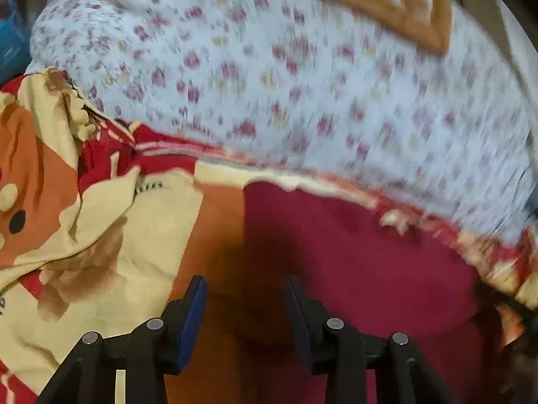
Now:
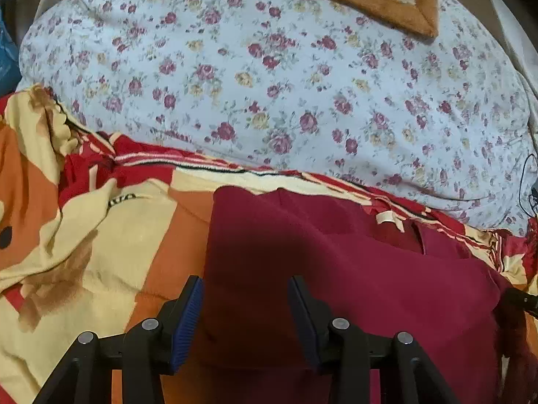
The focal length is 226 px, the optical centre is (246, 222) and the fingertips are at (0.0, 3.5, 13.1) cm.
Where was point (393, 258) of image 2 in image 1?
[394, 258]
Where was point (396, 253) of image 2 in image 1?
[397, 253]
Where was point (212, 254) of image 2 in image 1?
[245, 247]
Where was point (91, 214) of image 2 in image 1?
[117, 201]
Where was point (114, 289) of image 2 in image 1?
[149, 275]
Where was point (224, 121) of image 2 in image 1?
[246, 119]
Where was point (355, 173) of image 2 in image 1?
[362, 177]
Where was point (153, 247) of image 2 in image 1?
[184, 237]
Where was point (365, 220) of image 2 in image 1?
[371, 221]
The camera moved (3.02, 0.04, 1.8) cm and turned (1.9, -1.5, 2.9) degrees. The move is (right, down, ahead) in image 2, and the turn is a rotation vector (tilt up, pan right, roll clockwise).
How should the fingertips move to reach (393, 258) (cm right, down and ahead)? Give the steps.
Same point in image 1: (394, 258)
Lens distortion: too large to triangulate
Depth by eye ~ 19.0 cm
Right of the camera ~ 14.7 cm
Down from the camera ~ 3.6 cm
Offset = (right, down, depth) - fingertips = (14.7, 3.6, 19.0) - (0.0, 3.5, 13.1) = (14.7, 0.1, 5.9) cm
Is that point where the fingertips would close? no
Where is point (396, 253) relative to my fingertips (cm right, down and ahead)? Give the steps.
Same point in image 1: (397, 253)
Lens distortion: too large to triangulate
Depth by eye ~ 19.4 cm
Right of the camera ~ 15.4 cm
Down from the camera ~ 3.1 cm
Offset = (right, down, depth) - fingertips = (15.4, 3.1, 19.4) - (0.0, 3.5, 13.1) = (15.4, -0.4, 6.3) cm
Is that point where the fingertips would close? no
